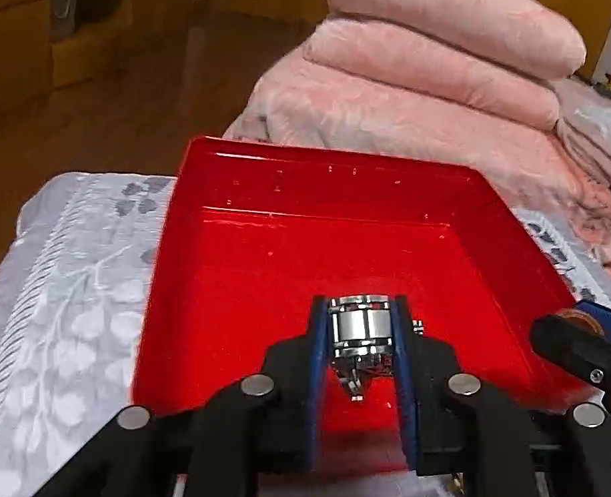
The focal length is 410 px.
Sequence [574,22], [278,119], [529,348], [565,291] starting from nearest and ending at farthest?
[565,291] < [529,348] < [278,119] < [574,22]

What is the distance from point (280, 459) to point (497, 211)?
298mm

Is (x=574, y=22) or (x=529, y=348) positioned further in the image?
(x=574, y=22)

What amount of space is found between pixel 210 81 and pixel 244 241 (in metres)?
1.800

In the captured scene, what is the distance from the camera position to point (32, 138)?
120.7cm

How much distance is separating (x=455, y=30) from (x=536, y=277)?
2.297 feet

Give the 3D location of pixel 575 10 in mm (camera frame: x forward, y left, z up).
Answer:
(2336, -2131, 1877)

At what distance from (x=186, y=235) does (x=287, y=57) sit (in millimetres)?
735

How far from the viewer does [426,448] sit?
0.064 meters

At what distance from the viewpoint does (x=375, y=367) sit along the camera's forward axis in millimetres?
114

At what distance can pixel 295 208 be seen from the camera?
348 millimetres

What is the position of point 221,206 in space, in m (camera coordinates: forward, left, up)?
(0.339, 0.071, 0.034)

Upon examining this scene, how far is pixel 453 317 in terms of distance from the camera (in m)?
0.294

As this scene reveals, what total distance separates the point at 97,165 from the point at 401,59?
979 millimetres

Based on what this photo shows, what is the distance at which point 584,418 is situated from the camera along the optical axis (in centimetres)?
5.9

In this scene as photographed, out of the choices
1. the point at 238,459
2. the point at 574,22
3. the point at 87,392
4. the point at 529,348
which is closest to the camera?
the point at 238,459

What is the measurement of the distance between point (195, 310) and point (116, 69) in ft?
6.538

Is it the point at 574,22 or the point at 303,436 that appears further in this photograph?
the point at 574,22

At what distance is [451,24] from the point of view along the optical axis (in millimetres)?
733

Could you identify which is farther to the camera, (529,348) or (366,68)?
(366,68)

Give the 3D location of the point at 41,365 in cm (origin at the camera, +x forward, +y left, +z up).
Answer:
(20.1, 15.9, -7.3)

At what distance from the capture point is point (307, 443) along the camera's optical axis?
0.069 meters

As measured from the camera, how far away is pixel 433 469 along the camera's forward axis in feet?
0.213
